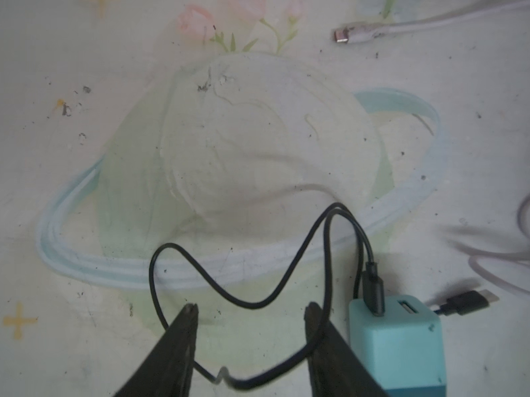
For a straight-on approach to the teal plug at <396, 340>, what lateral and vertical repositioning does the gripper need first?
Right 7.6 cm, then down 3.1 cm

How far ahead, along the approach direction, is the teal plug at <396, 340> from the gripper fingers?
1.0 cm

